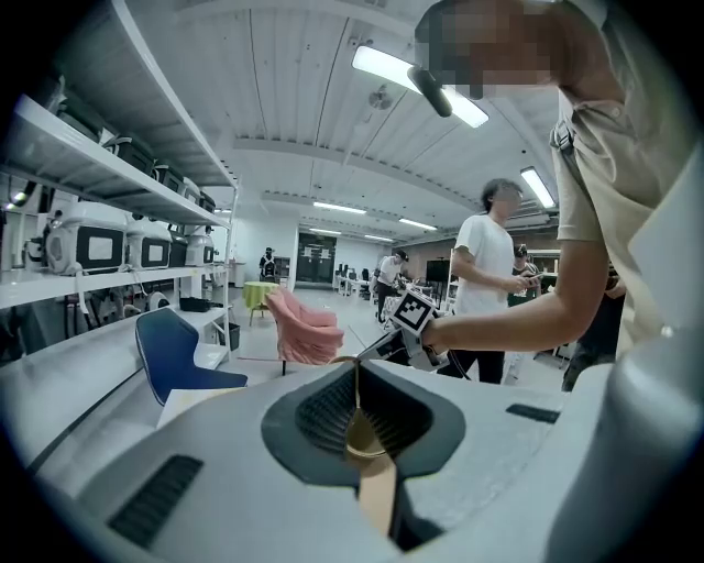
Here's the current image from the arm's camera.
- viewer distance to point <256, 338>: 2.22 m
- viewer distance to point <425, 222>: 4.48 m
- viewer distance to point <253, 370>: 1.51 m
- viewer distance to point <429, 238>: 4.75 m
- viewer distance to point <211, 217>: 1.04 m
